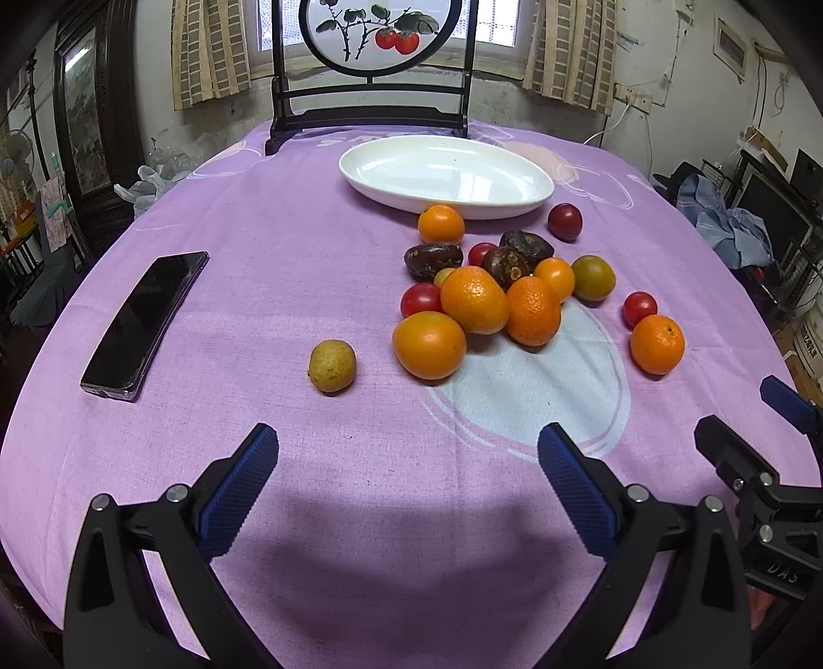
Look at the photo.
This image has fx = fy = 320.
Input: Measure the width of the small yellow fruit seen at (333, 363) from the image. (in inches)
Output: 1.0 in
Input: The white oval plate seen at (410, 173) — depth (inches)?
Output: 14.5 in
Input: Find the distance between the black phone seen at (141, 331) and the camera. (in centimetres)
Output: 18.3 cm
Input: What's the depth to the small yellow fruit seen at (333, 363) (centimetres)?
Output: 16.1 cm
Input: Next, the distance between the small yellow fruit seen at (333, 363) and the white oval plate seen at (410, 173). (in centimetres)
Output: 30.9 cm
